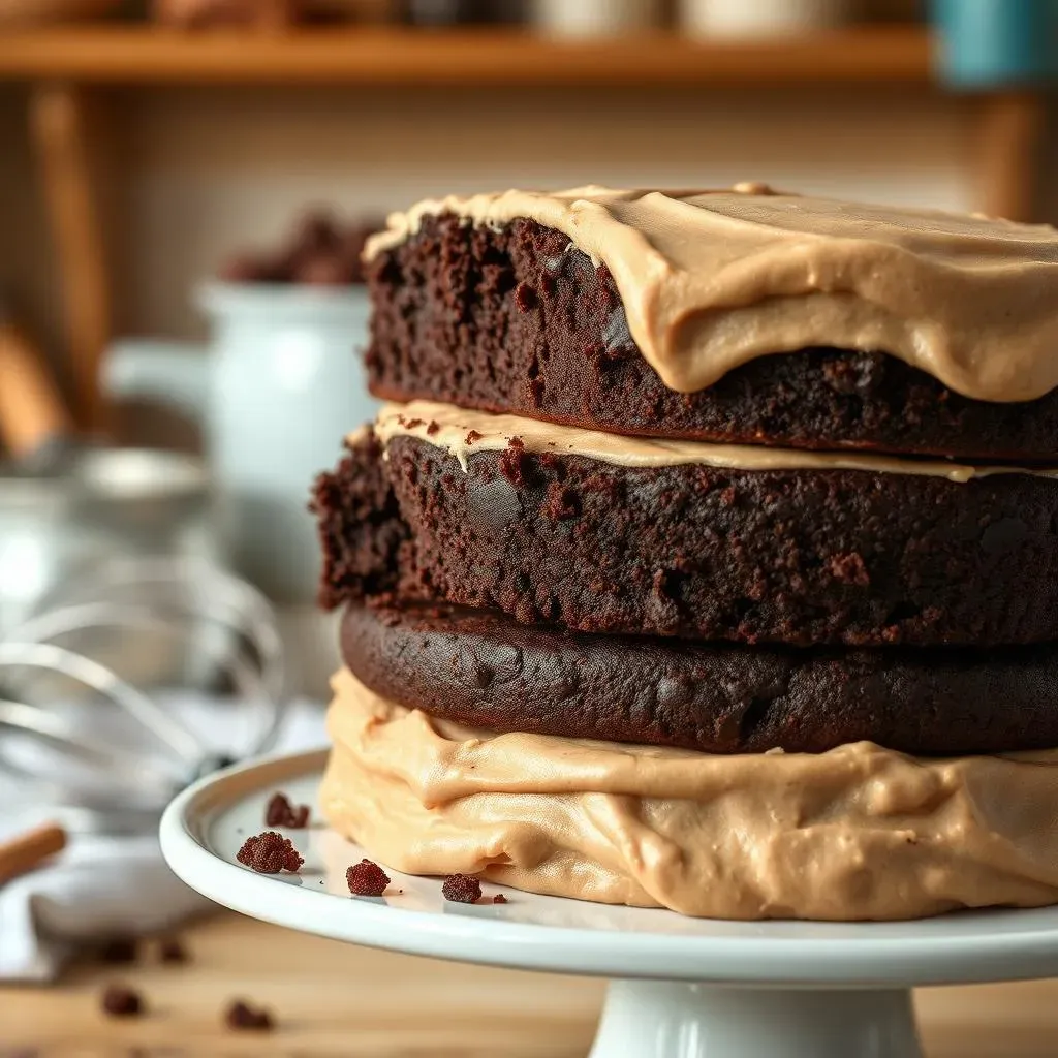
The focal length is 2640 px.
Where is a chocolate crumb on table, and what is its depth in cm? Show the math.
Location: (270, 853)
Endpoints: (239, 849), (304, 861)
Size in pixels = √((304 - 239)² + (861 - 849)²) = 66 px
Physical size ≈ 1.6 cm
Distance = focal length × physical size / size in pixels = 2640 × 1.6 / 66 = 64.0 cm
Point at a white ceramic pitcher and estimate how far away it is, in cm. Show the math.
Location: (263, 412)
Endpoints: (251, 285), (282, 600)
Size in pixels = √((282 - 251)² + (600 - 285)²) = 317 px
Physical size ≈ 12.2 cm
Distance = focal length × physical size / size in pixels = 2640 × 12.2 / 317 = 101.6 cm
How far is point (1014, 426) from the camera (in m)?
0.615
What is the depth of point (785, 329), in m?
0.603
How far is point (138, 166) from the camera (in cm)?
117.3
